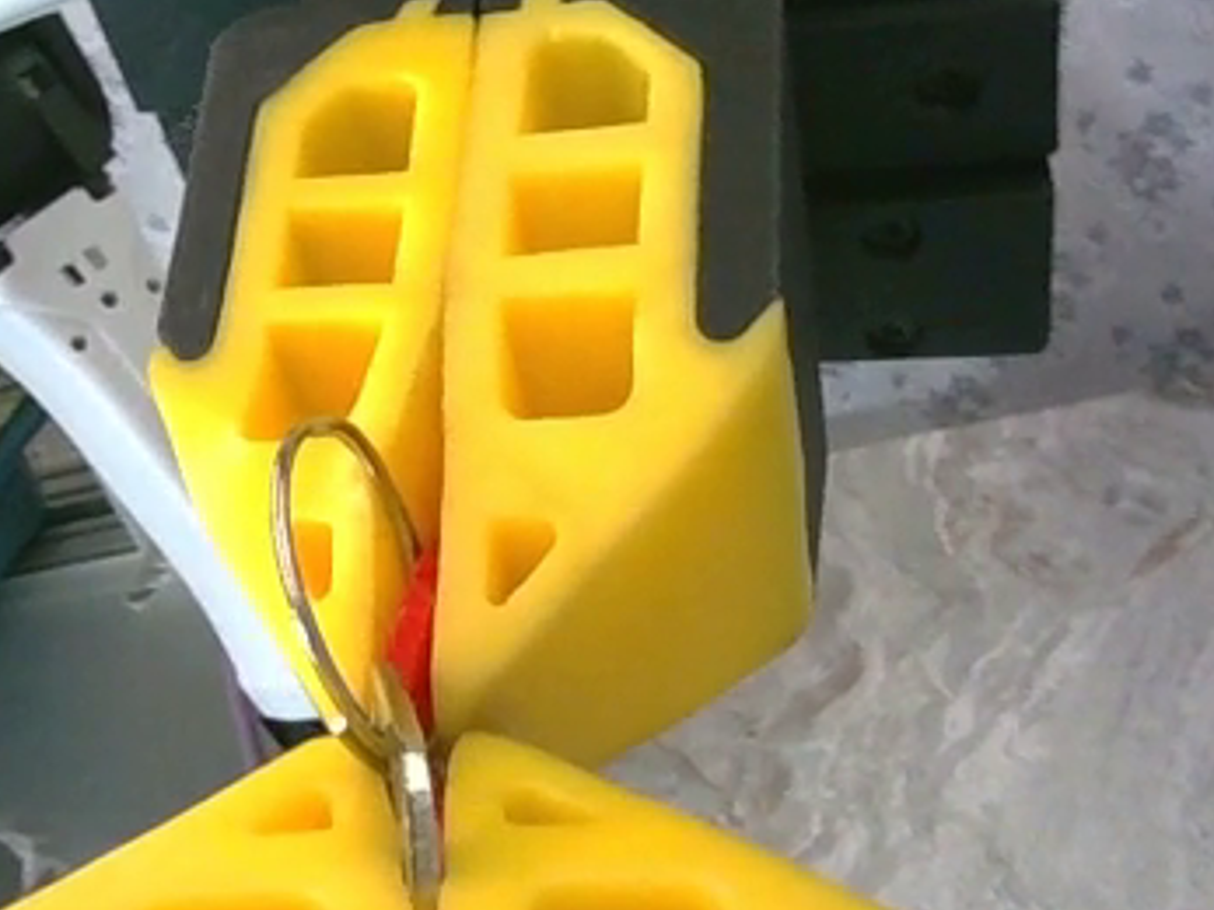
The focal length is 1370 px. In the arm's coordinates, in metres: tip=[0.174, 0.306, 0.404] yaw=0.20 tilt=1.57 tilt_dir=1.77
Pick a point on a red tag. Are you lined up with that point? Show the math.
Red tag: at (411, 614)
Going straight down, the gripper lands at: (422, 816)
Gap right in the picture ≈ 0.003 m
Gap up in the picture ≈ 0.008 m
Picture right, in the arm's axes = (cos(yaw), sin(yaw)) = (cos(0.20), sin(0.20)) = (0.980, 0.199)
Picture up, in the arm's axes = (-sin(yaw), cos(yaw)) = (-0.199, 0.980)
Move = gap right * picture right + gap up * picture up = 0.003 * (0.980, 0.199) + 0.008 * (-0.199, 0.980) = (0.001, 0.008) m
Goal = tip + move = (0.174, 0.306) + (0.001, 0.008) = (0.175, 0.314) m
Distance to move = sqrt(0.001^2 + 0.008^2) = 0.008 m
Lined up (within 0.02 m)? 0.008 < 0.02, so yes
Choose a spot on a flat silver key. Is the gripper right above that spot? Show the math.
Flat silver key: at (411, 792)
Going straight down, the gripper lands at: (422, 816)
Gap right in the picture ≈ 0.002 m
Gap up in the picture ≈ -0.009 m
Picture right, in the arm's axes = (cos(yaw), sin(yaw)) = (cos(0.20), sin(0.20)) = (0.980, 0.199)
Picture up, in the arm's axes = (-sin(yaw), cos(yaw)) = (-0.199, 0.980)
Move = gap right * picture right + gap up * picture up = 0.002 * (0.980, 0.199) + (-0.009) * (-0.199, 0.980) = (0.004, -0.008) m
Goal = tip + move = (0.174, 0.306) + (0.004, -0.008) = (0.178, 0.298) m
Distance to move = sqrt(0.004^2 + (-0.008)^2) = 0.009 m
Lined up (within 0.02 m)? 0.009 < 0.02, so yes
